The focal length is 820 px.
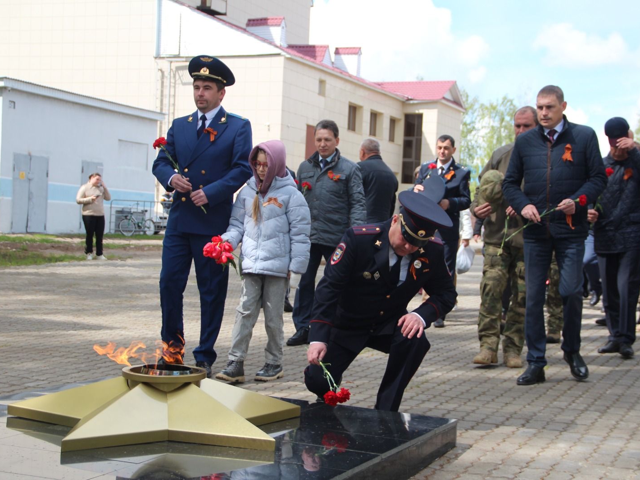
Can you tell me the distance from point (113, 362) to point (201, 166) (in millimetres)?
2036

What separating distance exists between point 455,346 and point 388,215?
2217 millimetres

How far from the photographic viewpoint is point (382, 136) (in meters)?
45.3

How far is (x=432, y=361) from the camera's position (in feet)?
26.2

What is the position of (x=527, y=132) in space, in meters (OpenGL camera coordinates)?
(1.79, 0.93, -7.10)

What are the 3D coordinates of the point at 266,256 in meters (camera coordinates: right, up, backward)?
(-0.43, -0.13, -6.67)

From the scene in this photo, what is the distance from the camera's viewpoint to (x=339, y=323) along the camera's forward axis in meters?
5.21

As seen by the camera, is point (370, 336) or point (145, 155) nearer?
point (370, 336)

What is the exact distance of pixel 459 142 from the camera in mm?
53196

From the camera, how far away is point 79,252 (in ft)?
69.4

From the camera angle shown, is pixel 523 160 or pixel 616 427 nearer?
pixel 616 427

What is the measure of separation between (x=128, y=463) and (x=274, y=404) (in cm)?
115

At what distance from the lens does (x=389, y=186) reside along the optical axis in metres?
10.4

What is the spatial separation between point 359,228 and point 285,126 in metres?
31.4

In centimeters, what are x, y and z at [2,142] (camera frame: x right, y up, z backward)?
(-1026, 313, -2679)

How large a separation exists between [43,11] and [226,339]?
3590 cm

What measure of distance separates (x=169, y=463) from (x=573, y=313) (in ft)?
13.8

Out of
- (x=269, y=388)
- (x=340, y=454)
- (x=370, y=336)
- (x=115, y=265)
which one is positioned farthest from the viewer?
(x=115, y=265)

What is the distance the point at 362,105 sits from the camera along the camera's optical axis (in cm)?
4275

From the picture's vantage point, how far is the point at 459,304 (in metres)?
13.8

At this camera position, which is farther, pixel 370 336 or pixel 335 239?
pixel 335 239

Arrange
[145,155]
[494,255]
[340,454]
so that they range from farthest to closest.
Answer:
[145,155] > [494,255] > [340,454]

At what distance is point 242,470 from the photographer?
12.1ft
